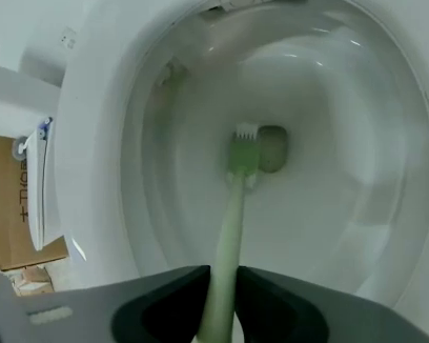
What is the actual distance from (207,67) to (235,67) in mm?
44

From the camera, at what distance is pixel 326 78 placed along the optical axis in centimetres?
19.6

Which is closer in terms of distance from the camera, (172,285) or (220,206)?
(172,285)

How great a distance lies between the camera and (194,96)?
0.255 meters

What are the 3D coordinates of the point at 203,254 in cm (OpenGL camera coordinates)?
(-1.7, -11.5, -20.4)

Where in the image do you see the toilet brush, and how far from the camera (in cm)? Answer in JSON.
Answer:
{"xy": [224, 239], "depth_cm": 11.5}

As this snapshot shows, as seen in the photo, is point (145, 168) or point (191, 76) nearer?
point (145, 168)

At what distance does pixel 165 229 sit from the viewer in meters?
0.195

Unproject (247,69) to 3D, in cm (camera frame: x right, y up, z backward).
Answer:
(5.1, 16.7, -23.6)

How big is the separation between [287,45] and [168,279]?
0.998 ft

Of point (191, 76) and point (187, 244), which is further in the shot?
point (191, 76)

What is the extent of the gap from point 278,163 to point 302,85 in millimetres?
147

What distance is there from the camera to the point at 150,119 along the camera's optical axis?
8.62 inches

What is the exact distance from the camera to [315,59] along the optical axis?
18.8 centimetres

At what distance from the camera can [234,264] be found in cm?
9.9

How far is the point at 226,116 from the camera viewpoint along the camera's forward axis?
27.5 centimetres

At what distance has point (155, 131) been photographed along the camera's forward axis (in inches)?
8.86

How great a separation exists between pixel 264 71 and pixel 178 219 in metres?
0.265
